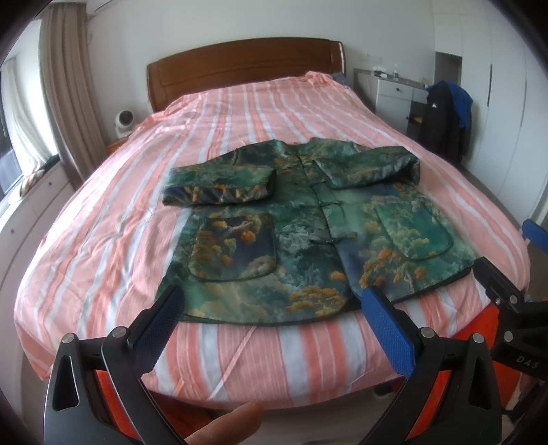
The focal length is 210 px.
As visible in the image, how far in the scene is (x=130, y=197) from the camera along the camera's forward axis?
508 millimetres

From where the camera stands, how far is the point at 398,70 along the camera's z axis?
4.676 feet

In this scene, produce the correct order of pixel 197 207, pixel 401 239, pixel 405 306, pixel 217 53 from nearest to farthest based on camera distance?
pixel 405 306
pixel 401 239
pixel 197 207
pixel 217 53

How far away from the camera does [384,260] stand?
28.0 cm

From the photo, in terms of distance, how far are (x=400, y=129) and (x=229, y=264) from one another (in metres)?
1.979

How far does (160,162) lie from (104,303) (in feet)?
1.856

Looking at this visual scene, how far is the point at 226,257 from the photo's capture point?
0.307 meters

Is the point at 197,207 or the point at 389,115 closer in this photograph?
the point at 197,207

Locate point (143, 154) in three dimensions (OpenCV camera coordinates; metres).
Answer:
(-0.561, -0.313, 0.747)

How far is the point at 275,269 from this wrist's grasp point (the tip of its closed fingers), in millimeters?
161

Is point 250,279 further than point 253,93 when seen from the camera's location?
No

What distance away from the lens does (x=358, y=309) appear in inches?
9.79

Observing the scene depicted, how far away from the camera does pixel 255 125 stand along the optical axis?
2.947 ft

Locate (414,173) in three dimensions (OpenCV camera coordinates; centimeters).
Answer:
(34.3, -12.7, 41.0)

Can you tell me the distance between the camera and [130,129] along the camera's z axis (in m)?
1.490

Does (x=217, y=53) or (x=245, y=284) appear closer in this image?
(x=245, y=284)

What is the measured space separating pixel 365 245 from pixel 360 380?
20.5 centimetres

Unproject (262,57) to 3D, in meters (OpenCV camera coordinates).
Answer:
(-0.083, -1.381, 1.306)

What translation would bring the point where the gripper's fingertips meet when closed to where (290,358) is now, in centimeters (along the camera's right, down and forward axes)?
(2.3, 12.7, 8.7)

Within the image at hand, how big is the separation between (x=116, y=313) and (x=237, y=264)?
23.2 cm

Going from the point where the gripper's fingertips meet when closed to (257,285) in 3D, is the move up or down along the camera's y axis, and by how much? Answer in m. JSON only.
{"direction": "down", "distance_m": 0.045}

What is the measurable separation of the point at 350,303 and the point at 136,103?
89.95 inches

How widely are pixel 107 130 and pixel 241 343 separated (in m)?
2.459

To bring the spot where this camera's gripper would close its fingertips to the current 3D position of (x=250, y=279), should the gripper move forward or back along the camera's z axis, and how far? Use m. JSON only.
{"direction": "forward", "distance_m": 0.147}

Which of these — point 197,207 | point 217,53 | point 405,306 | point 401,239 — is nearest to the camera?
point 405,306

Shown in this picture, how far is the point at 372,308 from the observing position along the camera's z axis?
0.091m

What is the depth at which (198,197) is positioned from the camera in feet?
1.346
